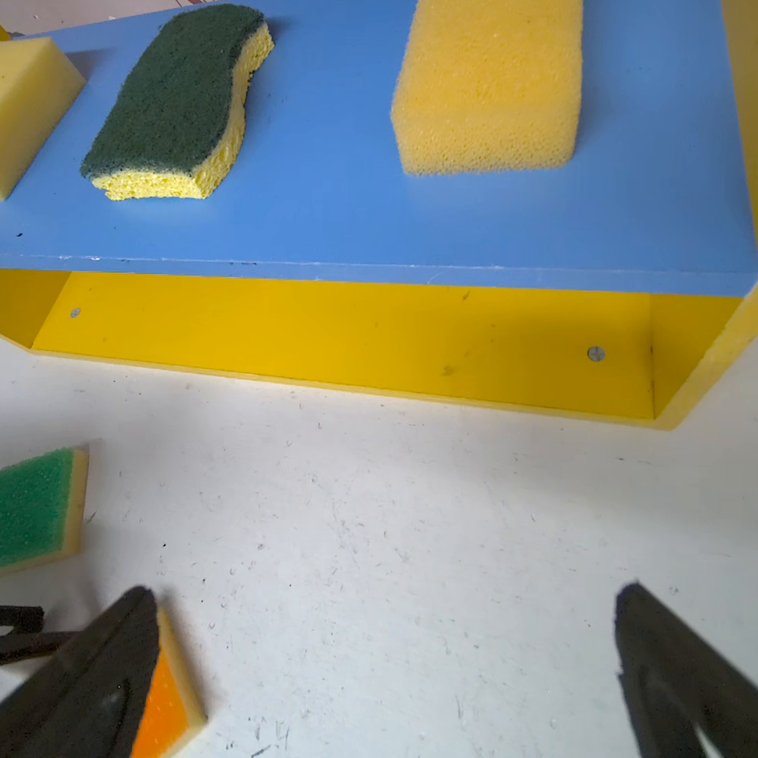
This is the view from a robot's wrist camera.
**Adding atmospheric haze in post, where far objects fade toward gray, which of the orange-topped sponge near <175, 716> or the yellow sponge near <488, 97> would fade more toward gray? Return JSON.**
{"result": "the orange-topped sponge"}

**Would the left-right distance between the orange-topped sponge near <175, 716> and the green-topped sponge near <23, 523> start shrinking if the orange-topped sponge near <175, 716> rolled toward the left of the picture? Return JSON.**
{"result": "yes"}

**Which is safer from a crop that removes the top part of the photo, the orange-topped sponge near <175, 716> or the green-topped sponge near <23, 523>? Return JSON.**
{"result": "the orange-topped sponge"}

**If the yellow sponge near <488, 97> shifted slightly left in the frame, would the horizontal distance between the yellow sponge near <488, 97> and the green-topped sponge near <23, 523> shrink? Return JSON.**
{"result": "yes"}

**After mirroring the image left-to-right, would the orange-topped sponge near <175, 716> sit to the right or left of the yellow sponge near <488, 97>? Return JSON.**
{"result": "right"}

